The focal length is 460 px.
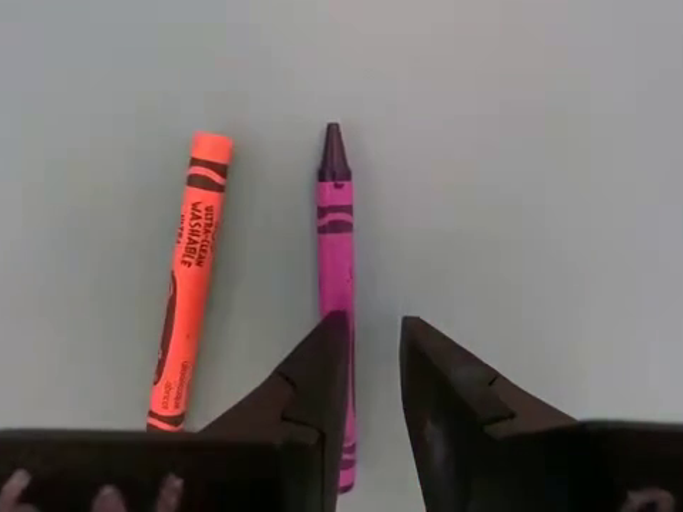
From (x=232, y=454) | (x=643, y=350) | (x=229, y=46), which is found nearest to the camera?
(x=232, y=454)

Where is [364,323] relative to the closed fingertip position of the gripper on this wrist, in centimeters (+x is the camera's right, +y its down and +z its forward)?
(-0.1, -0.2, 0.7)

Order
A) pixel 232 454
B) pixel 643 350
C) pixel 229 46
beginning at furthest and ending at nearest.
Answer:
pixel 643 350, pixel 229 46, pixel 232 454

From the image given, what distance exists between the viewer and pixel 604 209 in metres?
0.12

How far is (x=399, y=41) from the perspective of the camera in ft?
0.34

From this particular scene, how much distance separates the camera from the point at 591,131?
11.5 cm

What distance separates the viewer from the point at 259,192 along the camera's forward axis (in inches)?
4.22

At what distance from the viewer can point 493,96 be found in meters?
0.11

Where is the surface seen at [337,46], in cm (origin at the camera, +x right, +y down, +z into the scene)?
(-0.1, -4.7, 10.3)

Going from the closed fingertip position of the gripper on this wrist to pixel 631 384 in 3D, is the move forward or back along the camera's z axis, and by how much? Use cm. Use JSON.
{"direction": "forward", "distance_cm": 2.1}

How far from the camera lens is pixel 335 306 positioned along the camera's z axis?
108 millimetres

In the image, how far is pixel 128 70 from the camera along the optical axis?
0.323 feet

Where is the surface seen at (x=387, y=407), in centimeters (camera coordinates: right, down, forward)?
(1.2, 4.0, 12.2)

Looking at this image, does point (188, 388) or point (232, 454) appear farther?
point (188, 388)

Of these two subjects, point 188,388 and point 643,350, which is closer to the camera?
point 188,388

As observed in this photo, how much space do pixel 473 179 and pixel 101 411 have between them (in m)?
0.11

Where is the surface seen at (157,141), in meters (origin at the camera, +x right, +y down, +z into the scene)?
(-0.041, -0.026, 0.102)

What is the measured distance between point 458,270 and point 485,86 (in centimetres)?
4.4

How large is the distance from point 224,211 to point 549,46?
0.09 m

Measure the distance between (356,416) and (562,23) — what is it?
0.11 meters

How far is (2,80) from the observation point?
0.314 feet

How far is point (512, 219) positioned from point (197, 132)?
0.08m

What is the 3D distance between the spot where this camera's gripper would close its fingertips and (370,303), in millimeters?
10

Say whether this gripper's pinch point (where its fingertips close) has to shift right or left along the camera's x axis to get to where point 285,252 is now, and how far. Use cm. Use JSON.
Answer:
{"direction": "left", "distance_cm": 2.0}

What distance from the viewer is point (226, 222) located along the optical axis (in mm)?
107

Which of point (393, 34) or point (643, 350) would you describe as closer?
point (393, 34)
